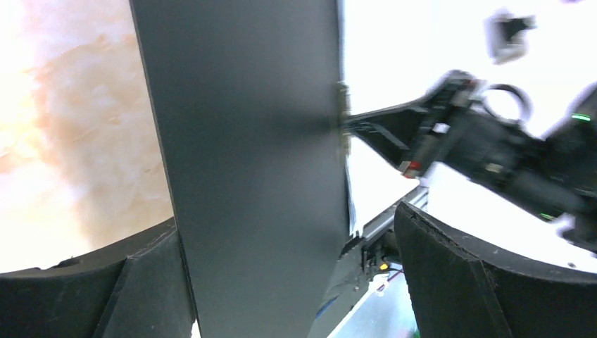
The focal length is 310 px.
How far from point column 35, row 133 is point column 384, row 267? [mm] Format: JSON
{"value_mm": 592}
Range to point column 35, row 96? [mm] Format: JSON
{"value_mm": 175}
What distance is point column 384, row 267 from the camera at? [mm] Format: JSON
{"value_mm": 621}
Let me know the depth of point column 35, row 133. [mm] Format: JSON
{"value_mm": 177}
Say whether point column 58, row 141 is located less than 100 millimeters from the camera that shot this. Format: JSON
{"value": false}
More than 44 millimeters between the camera and point column 438, row 235? Format: JSON
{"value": true}
Is point column 445, row 191 nearer to the camera than point column 155, row 269, or the other way round? Format: JSON
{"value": "point column 155, row 269"}
